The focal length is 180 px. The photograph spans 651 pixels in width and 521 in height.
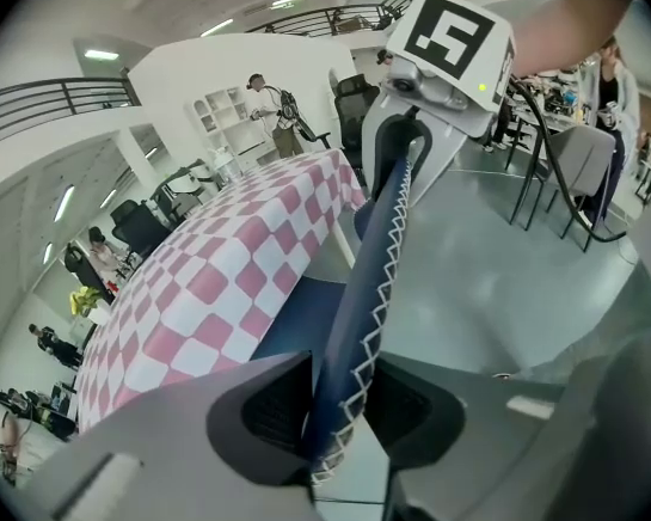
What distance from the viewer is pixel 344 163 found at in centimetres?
63.6

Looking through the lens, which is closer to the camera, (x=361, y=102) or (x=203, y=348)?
(x=203, y=348)

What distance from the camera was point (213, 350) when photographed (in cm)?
32.4

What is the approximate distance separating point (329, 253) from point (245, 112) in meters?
3.152

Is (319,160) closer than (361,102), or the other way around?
(319,160)

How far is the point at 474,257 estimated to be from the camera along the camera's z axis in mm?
925

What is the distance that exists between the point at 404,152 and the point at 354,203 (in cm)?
57.0

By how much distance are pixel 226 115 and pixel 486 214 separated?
376.0cm

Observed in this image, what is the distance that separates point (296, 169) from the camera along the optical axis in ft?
1.845

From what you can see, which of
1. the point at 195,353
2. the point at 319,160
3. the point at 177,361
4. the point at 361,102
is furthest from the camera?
the point at 361,102

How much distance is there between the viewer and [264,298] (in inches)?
17.15

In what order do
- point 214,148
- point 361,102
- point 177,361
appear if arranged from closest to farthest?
point 177,361, point 361,102, point 214,148

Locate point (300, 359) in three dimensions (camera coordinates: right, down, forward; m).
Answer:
(-0.014, 0.053, 0.088)

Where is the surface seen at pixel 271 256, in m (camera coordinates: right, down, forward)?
(-0.133, -0.011, 0.435)

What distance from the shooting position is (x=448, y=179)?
62.55 inches

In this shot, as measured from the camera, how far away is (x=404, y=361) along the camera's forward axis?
7.1 cm

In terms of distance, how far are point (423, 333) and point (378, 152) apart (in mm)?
873

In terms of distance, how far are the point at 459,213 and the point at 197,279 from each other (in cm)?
166.6

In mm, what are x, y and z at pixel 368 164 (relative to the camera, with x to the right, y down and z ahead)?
(46, -106, 180)

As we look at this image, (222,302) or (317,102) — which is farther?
(317,102)

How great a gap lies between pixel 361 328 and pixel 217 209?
25.83 inches

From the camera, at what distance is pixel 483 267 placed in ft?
2.834

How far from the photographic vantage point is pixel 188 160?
111.76 inches
